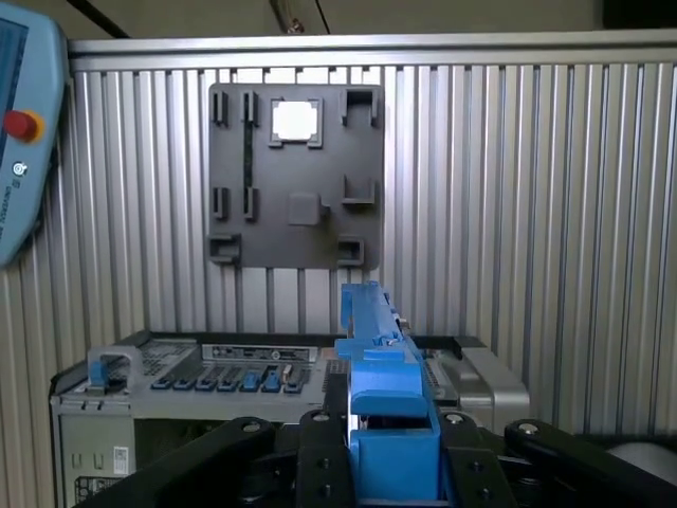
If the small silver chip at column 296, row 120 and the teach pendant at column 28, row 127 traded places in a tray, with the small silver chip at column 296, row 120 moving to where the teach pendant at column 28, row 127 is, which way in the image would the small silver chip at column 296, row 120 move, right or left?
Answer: Left.
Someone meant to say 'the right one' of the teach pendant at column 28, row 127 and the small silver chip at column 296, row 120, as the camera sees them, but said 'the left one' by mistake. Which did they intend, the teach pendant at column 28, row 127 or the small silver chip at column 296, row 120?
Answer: The small silver chip.
